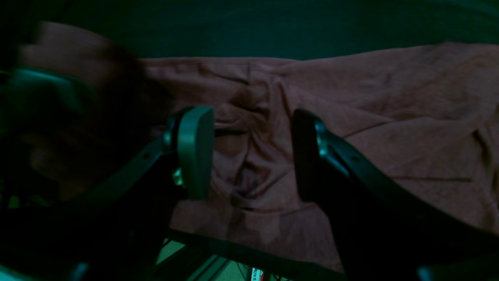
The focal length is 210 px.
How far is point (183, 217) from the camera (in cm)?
23.7
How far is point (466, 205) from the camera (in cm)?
16.9
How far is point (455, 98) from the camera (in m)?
0.17
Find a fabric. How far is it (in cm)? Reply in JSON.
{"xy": [406, 100], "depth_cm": 18.5}
